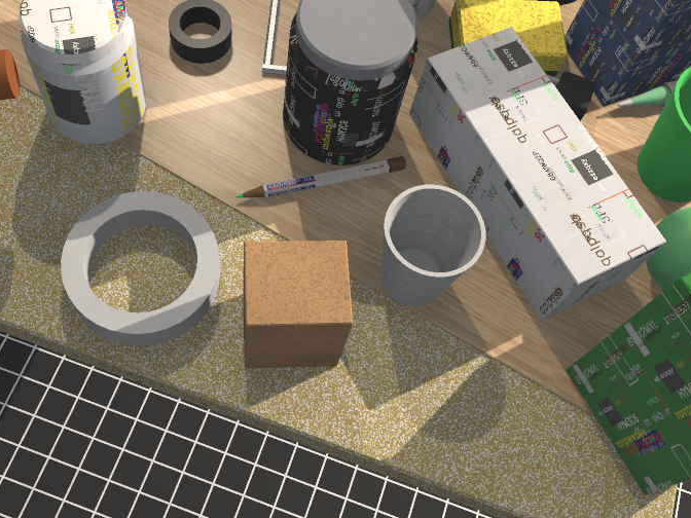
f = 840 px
Prompt: What is the distance between the camera and pixel (102, 377)? (Unit: inches) Round it. Answer in a sentence.
Response: Pixel (102, 377) lies at roughly 45 inches from the camera.

Prompt: Estimate how far from the lens the jar at (348, 76) is. (Unit: inches) Round it. Answer in a sentence.
Response: In camera coordinates, the jar at (348, 76) has a depth of 21 inches.

Prompt: Give me the direct distance from the hex key at (271, 41) to the box at (532, 173). (Unit: inches) Round it. Answer in a sentence.
Response: The estimated distance from the box at (532, 173) to the hex key at (271, 41) is 9 inches.

